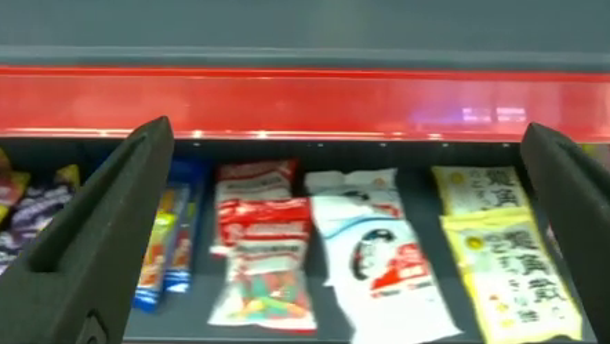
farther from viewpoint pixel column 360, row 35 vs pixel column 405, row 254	pixel column 405, row 254
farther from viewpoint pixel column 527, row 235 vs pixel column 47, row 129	pixel column 527, row 235
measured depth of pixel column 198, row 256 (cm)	59.9
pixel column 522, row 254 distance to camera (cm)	57.8
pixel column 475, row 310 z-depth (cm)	54.8
